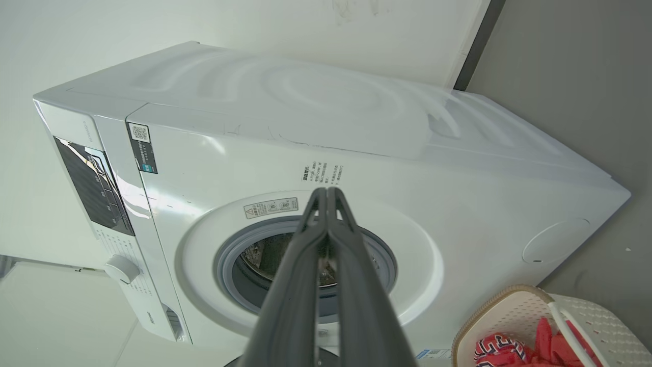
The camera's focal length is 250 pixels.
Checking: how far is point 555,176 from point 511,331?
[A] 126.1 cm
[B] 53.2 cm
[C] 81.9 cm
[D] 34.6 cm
[D] 34.6 cm
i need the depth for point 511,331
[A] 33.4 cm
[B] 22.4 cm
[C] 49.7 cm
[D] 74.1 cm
[C] 49.7 cm
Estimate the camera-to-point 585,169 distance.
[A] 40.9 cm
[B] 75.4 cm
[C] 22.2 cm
[A] 40.9 cm
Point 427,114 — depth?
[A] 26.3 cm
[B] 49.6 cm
[B] 49.6 cm
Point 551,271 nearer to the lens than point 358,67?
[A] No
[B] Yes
[B] Yes
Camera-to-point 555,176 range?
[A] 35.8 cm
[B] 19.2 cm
[A] 35.8 cm
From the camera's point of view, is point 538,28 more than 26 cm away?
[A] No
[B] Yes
[B] Yes
